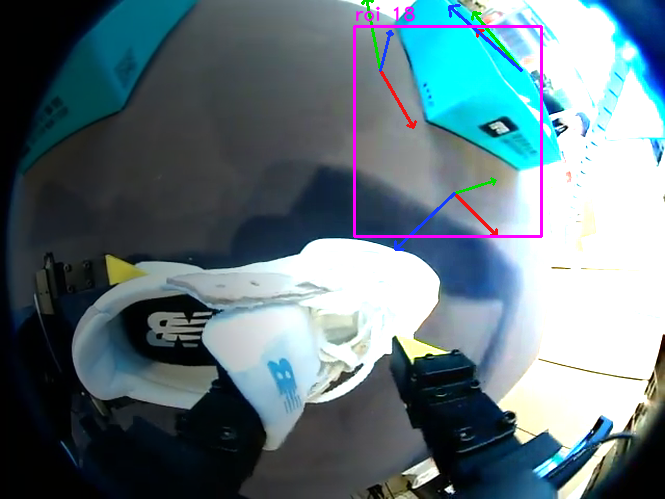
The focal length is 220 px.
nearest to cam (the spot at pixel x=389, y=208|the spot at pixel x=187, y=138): spot at pixel x=187, y=138
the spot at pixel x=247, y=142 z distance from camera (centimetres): 17.2
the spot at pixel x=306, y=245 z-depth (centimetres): 19.7
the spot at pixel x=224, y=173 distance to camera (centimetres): 16.5
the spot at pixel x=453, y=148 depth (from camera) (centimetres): 28.3
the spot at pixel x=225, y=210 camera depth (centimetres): 16.7
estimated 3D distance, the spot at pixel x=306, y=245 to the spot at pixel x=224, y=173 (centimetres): 10.3
